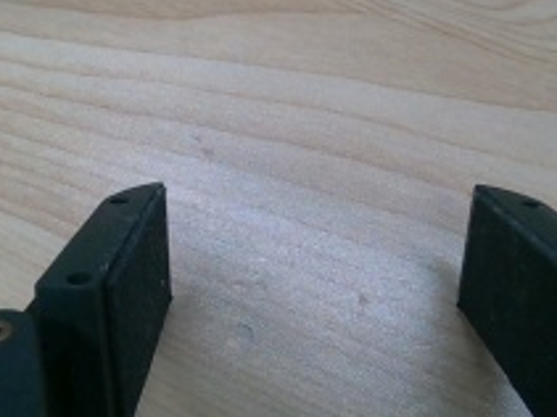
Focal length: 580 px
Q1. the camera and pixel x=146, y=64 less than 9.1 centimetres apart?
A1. No

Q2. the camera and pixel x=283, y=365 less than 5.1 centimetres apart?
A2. No

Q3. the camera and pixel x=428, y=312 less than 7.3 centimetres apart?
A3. No

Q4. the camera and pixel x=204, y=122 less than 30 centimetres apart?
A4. Yes

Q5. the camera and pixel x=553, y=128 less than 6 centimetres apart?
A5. No

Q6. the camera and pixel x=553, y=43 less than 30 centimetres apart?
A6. Yes

